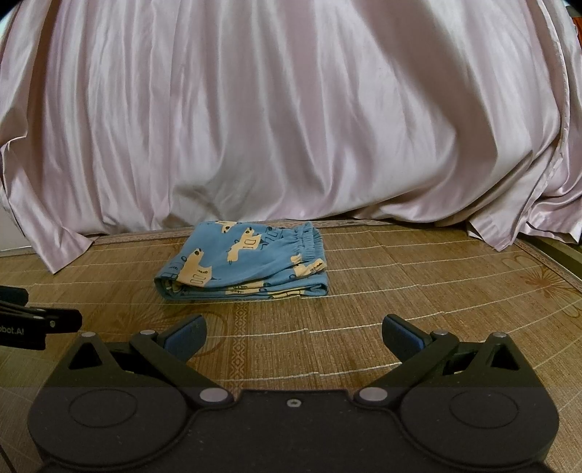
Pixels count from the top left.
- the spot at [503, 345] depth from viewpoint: 68 mm
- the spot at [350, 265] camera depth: 382 mm
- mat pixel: [400, 277]
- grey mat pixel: No grey mat visible
